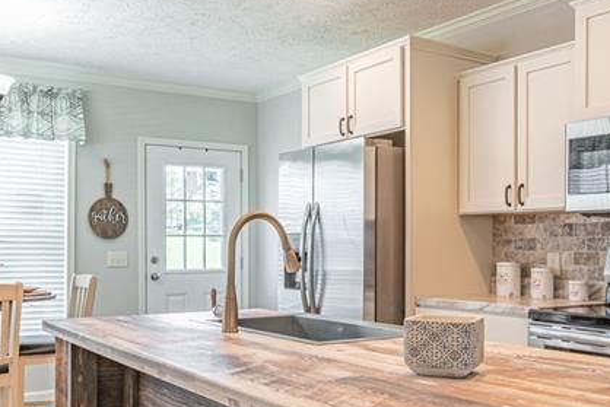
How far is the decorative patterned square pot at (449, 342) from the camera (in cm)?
138.8
